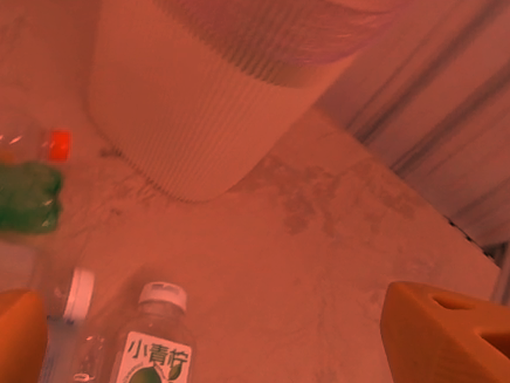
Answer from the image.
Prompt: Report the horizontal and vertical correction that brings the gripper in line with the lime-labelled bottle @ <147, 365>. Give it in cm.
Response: 4.6 cm left; 22.9 cm down.

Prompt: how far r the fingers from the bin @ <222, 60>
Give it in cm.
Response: 26.7 cm.

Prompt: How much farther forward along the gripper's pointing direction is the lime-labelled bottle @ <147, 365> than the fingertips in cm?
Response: 16.2 cm.

